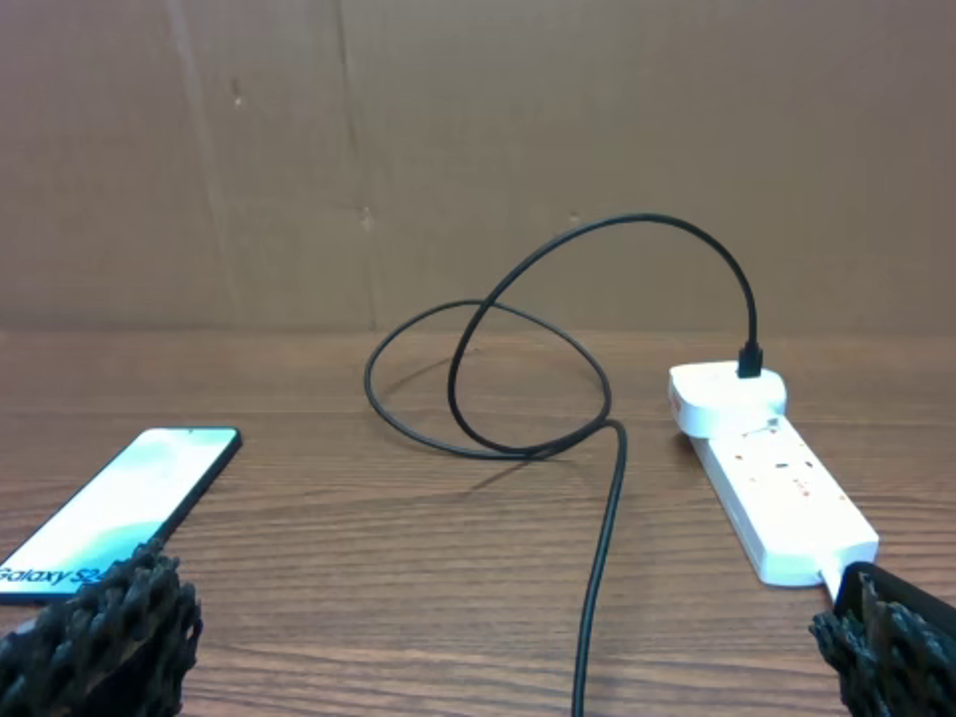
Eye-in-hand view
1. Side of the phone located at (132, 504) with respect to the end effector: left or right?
Left
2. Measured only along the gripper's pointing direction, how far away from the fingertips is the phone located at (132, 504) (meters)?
0.24 meters
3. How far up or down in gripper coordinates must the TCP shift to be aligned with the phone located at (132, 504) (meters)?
Down 0.17 meters
